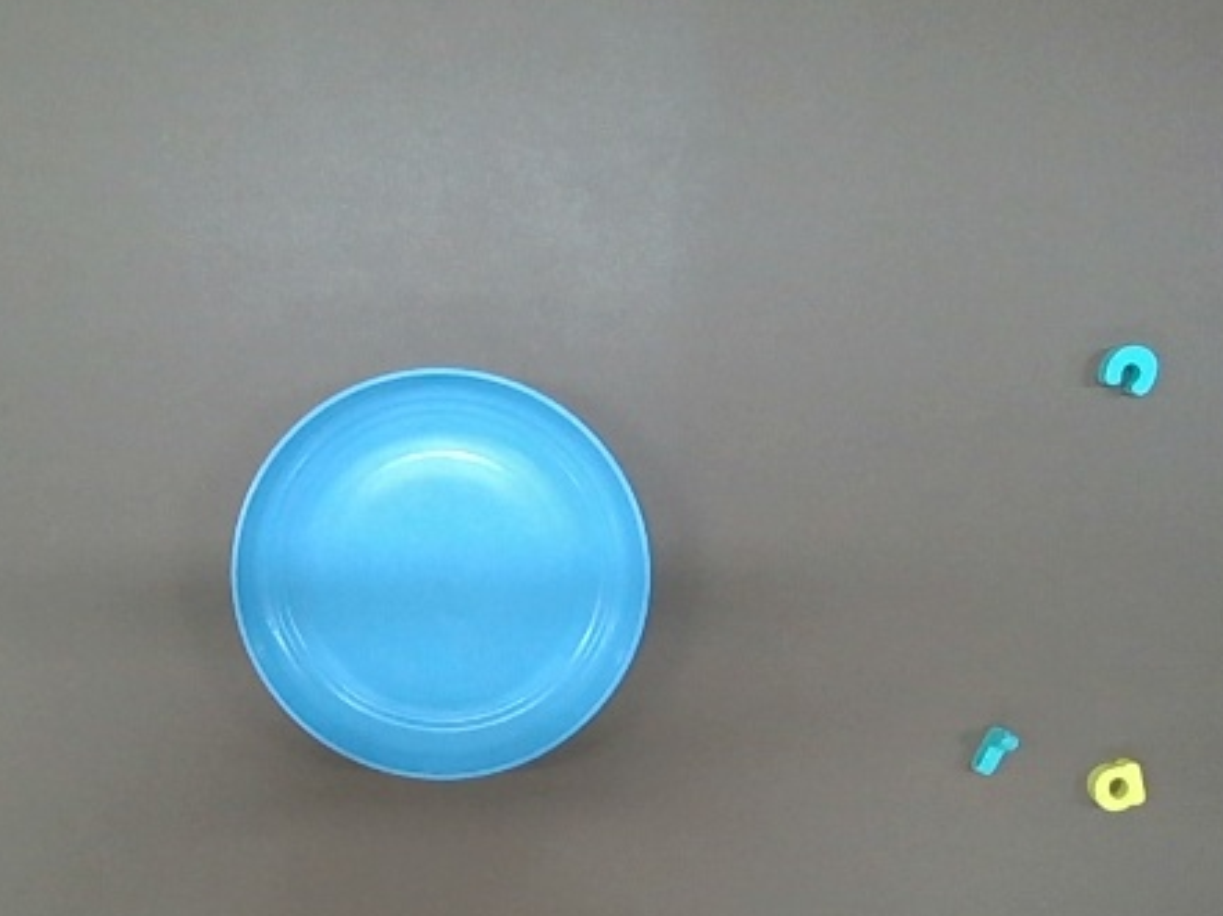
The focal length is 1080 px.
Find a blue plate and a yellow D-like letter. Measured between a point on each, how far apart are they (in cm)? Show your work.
Blue plate: pixel (444, 571), depth ~ 52.5 cm
Yellow D-like letter: pixel (1119, 784), depth ~ 55.5 cm
Difference across the image ~ 36.8 cm
Depth difference = 55.5 - 52.5 = 3.0 cm
Total distance = sqrt(difference across the image**2 + depth difference**2) = sqrt(36.8**2 + 3.0**2) = 36.9 cm
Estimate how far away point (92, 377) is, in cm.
51.2
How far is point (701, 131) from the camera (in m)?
0.49
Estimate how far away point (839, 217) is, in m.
0.50
